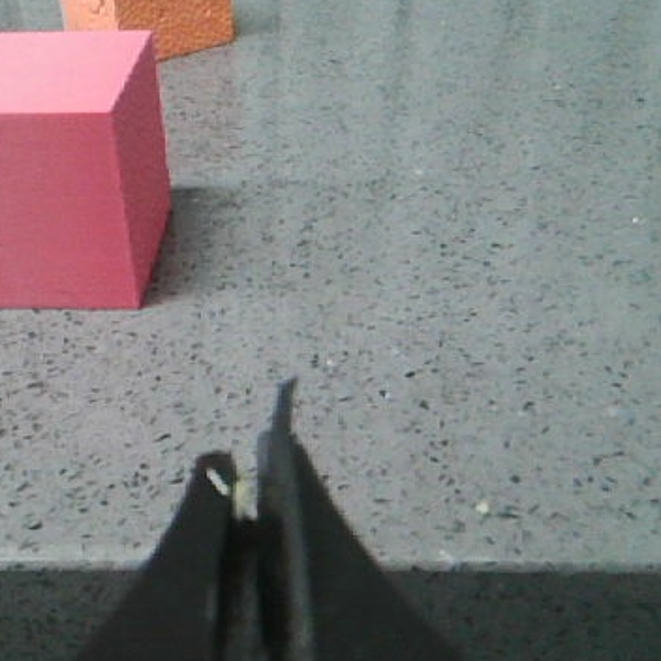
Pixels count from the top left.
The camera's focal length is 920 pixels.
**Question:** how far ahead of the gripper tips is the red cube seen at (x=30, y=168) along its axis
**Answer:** 0.133 m

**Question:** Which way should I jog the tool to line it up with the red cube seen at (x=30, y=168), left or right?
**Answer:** Left

